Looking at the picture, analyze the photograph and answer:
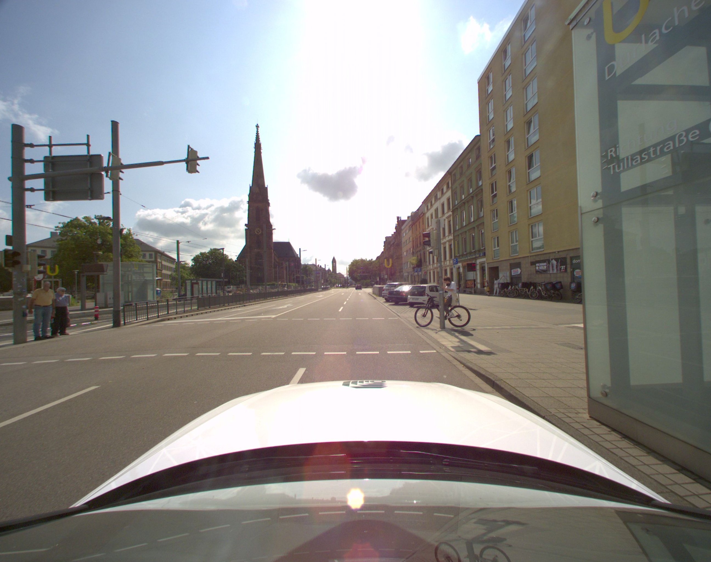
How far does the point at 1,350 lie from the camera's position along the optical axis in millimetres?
7666

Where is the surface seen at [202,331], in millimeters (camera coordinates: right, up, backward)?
(-5364, -1753, -9002)

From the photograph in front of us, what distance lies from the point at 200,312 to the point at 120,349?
11.8m

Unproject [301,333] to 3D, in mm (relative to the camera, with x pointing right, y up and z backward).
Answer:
(-1814, -1630, -8144)

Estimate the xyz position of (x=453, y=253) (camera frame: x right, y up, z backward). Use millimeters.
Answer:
(13180, 3631, -37927)

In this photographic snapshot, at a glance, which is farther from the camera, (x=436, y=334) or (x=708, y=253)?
(x=436, y=334)

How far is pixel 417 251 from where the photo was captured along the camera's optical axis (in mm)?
58631

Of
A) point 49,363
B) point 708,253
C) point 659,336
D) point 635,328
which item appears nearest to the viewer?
point 708,253

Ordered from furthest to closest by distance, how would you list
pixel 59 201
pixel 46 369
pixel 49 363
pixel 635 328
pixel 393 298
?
1. pixel 393 298
2. pixel 59 201
3. pixel 49 363
4. pixel 46 369
5. pixel 635 328

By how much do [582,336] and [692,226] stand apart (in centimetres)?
130

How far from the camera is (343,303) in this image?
21.4 m

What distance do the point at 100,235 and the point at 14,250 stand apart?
255 ft

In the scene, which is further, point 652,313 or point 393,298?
point 393,298

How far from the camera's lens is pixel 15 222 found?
28.0 feet

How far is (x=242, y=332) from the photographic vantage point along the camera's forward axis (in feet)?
27.7

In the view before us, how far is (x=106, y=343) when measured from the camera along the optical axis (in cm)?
766

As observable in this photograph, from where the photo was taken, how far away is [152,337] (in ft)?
27.6

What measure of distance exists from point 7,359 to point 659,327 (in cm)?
1161

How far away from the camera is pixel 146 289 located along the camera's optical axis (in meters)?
28.3

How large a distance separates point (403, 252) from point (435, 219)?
6933cm

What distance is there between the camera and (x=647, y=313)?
2189 mm

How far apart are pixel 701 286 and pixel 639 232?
1.93 feet

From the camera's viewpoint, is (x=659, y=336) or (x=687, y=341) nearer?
(x=687, y=341)
